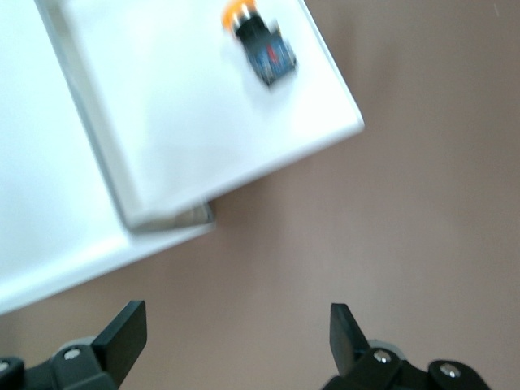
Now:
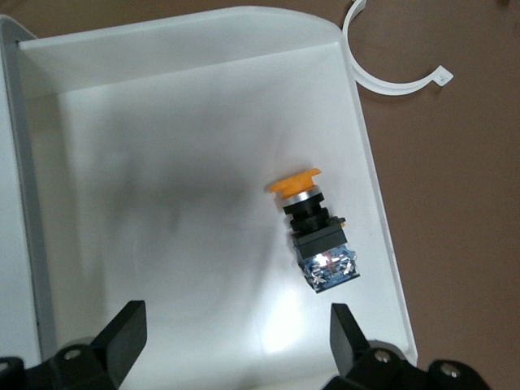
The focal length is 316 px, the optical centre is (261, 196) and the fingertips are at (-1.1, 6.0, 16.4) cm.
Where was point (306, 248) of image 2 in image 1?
[253, 48]
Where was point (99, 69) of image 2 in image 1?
out of view
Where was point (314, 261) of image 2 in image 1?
[261, 56]
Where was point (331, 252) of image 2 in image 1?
[272, 45]
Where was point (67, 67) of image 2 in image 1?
out of view
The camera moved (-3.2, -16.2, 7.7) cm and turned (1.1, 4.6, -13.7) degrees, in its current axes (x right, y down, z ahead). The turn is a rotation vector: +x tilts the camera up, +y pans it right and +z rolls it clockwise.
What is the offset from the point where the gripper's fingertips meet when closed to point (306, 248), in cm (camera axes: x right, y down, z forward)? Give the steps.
Match in image 1: (253, 48)
Lens distortion: small
Without the rotation = (253, 48) rotated by (-1.1, -4.6, 13.7) degrees = (262, 54)
Disparity in y = 54 - 248 = -194 px
Pixels from centre = 54 - 196 = -142 px
Depth = (focal length · move down - pixels from centre · move ahead) / disparity = (316 · (-16.2) - (-142) · 7.7) / (-194) = (-5119.2 - (-1093.4)) / (-194) = -4025.8 / (-194) = 20.8 cm
Right of the camera = (x - centre x) · depth / focal length = (306 - 261) · 20.8 / 316 = 3.0 cm
Down from the camera = (y - centre y) · depth / focal length = (248 - 196) · 20.8 / 316 = 3.4 cm
From the fingertips = (right, down, depth) - fingertips = (3.0, 3.4, 20.8) - (-1.1, 6.0, 16.4) = (4.1, -2.6, 4.4) cm
Between the fingers? no
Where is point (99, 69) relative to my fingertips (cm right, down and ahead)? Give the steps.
Match in image 1: out of view, so can't triangulate
Depth by eye ≈ 22.1 cm
Right of the camera ≈ -11.5 cm
Down from the camera ≈ -9.0 cm
From the fingertips = (right, down, depth) - fingertips = (-11.5, -9.0, 22.1) - (-1.1, 6.0, 16.4) = (-10.4, -15.0, 5.7) cm
Between the fingers? no
